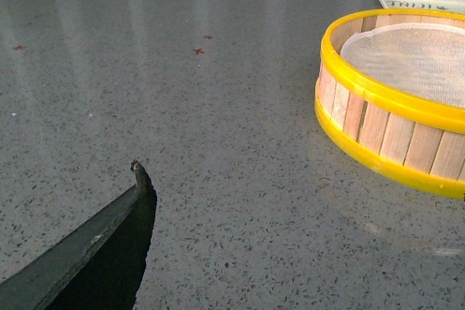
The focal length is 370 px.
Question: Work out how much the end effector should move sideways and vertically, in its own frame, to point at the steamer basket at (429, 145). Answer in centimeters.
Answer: right: 9 cm; down: 7 cm

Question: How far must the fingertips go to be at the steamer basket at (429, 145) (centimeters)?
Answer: approx. 17 cm

